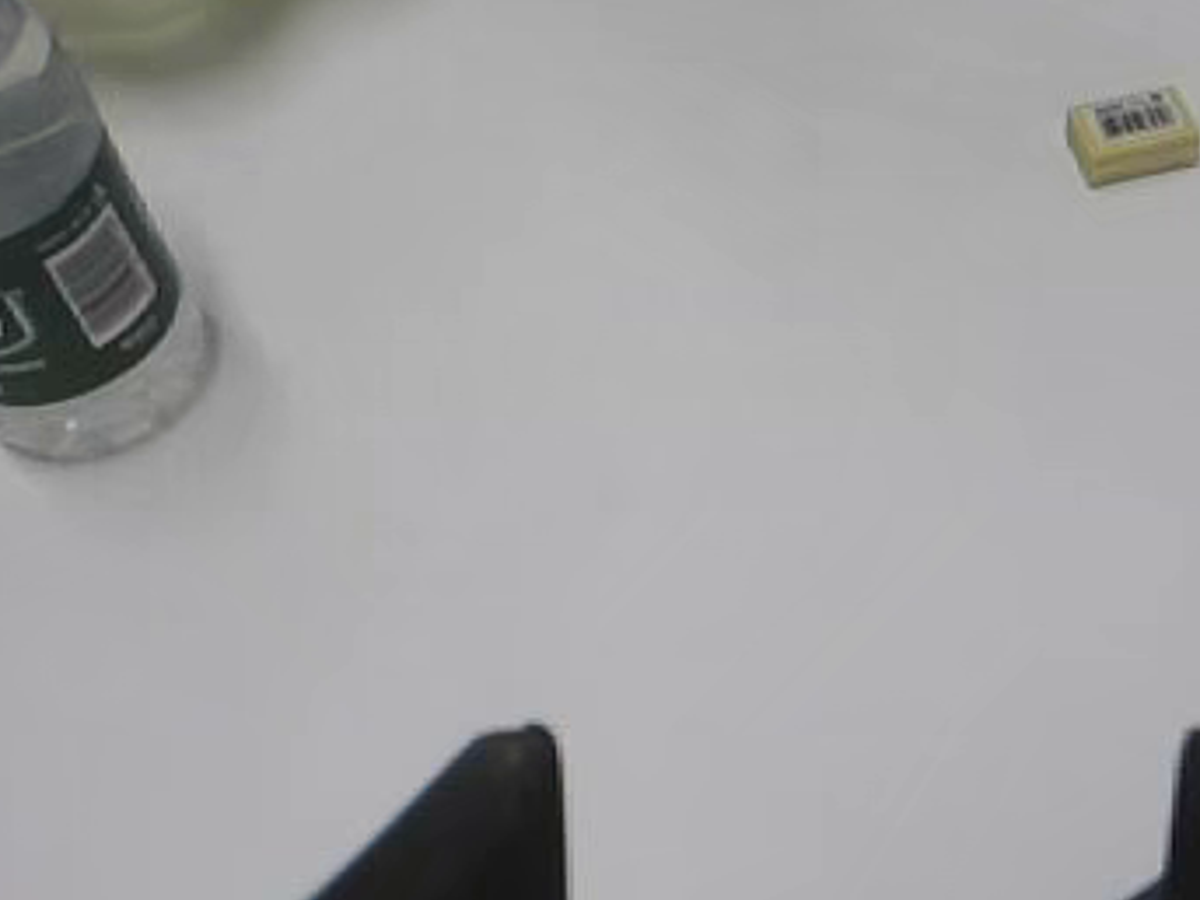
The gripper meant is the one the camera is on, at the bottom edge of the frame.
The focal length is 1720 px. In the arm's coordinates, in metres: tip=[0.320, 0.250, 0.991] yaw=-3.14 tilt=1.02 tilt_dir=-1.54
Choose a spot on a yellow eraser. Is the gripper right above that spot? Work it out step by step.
Yellow eraser: at (1128, 138)
Where the gripper would land: below the picture
Offset right in the picture ≈ 0.068 m
Offset up in the picture ≈ 0.293 m
Picture right, in the arm's axes = (cos(yaw), sin(yaw)) = (cos(-3.14), sin(-3.14)) = (-1.000, -0.002)
Picture up, in the arm's axes = (-sin(yaw), cos(yaw)) = (0.002, -1.000)
Move = offset right × picture right + offset up × picture up = 0.068 × (-1.000, -0.002) + 0.293 × (0.002, -1.000) = (-0.067, -0.293) m
Target = tip + move = (0.320, 0.250) + (-0.067, -0.293) = (0.253, -0.043) m
Distance to move = √((-0.067)² + (-0.293)²) = 0.301 m
Lined up (within 0.02 m)? 0.301 ≥ 0.02, so no
